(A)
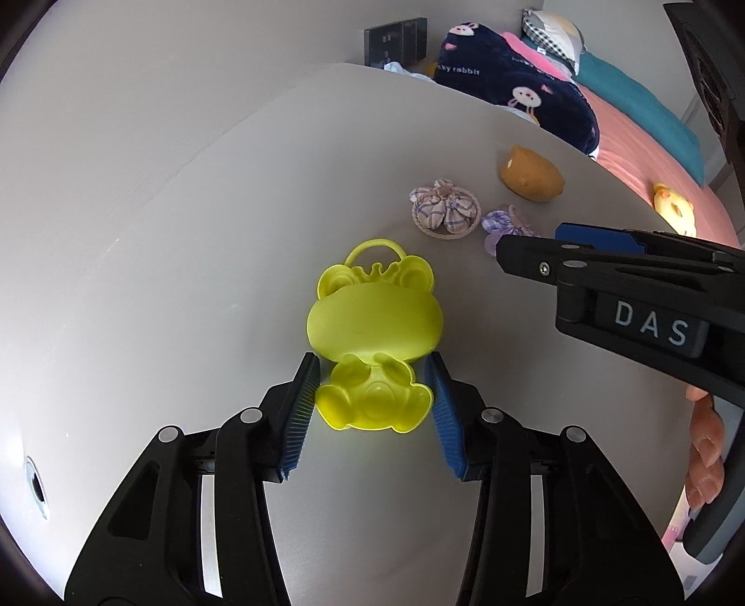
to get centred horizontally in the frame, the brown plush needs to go left.
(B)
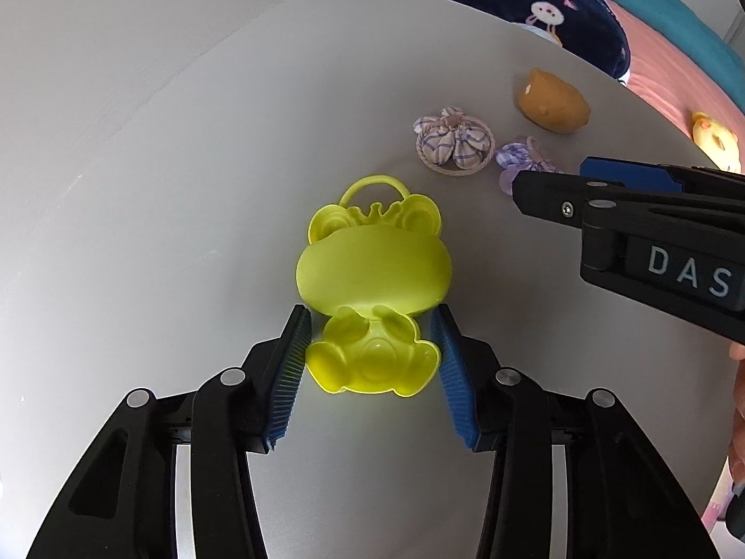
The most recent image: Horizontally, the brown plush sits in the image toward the right.
